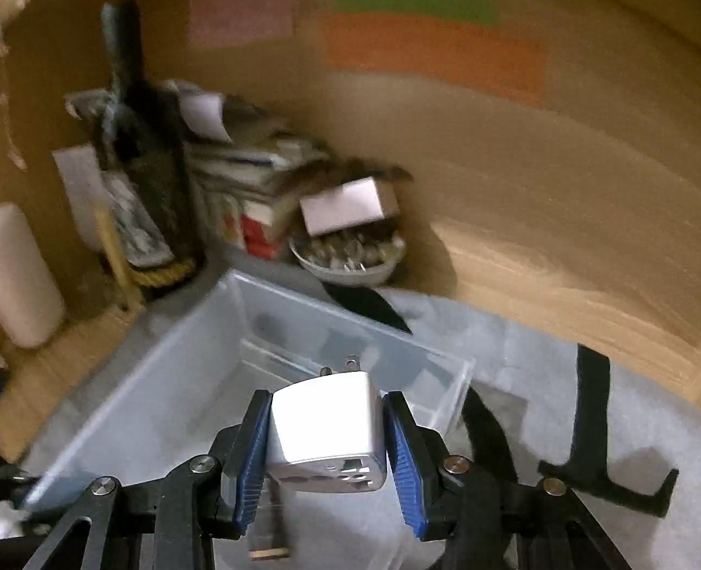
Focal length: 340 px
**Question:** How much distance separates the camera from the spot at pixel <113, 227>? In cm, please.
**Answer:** approximately 28.3 cm

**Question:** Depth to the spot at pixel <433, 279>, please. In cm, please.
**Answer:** approximately 36.9 cm

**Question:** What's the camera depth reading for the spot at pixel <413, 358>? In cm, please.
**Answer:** approximately 18.2 cm

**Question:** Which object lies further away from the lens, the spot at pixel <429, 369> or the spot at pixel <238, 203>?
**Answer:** the spot at pixel <238, 203>

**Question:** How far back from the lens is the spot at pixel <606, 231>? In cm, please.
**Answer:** approximately 25.3 cm

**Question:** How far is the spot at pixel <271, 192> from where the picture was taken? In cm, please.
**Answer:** approximately 26.4 cm

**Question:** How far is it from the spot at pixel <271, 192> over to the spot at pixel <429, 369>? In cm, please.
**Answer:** approximately 18.3 cm

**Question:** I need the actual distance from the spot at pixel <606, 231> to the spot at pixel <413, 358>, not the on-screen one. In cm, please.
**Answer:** approximately 24.4 cm

